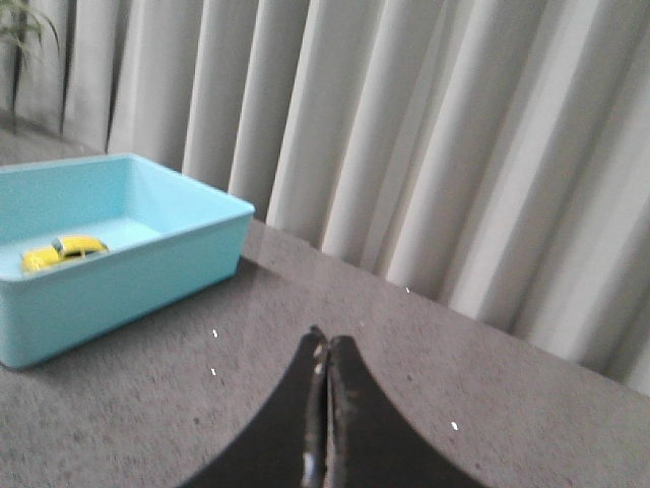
Depth check: which is nearer the camera, the surface at (188, 32) or the surface at (115, 72)?
The surface at (188, 32).
Depth check: which is nearer the camera, the surface at (85, 132) or the surface at (392, 107)?
The surface at (392, 107).
Depth check: which is nearer the camera, the surface at (7, 412) or the surface at (587, 257)?
The surface at (7, 412).
